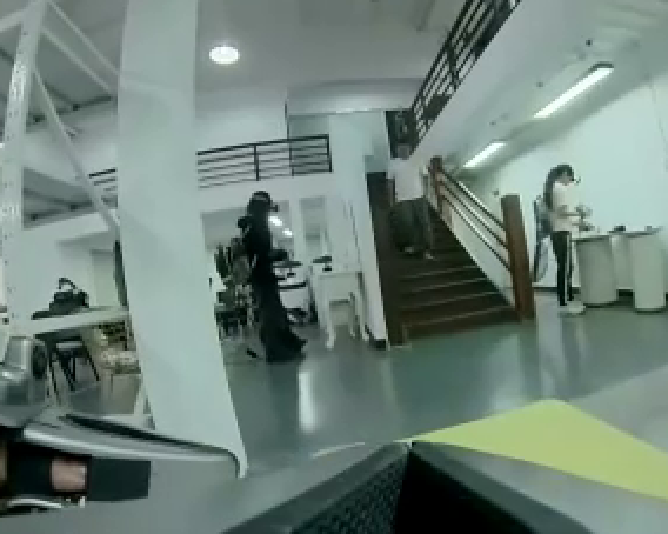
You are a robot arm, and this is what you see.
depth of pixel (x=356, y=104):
24 feet.
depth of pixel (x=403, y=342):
11 feet.
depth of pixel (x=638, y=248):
8 feet.
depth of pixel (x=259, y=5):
18 feet.
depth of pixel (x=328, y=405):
7 feet.
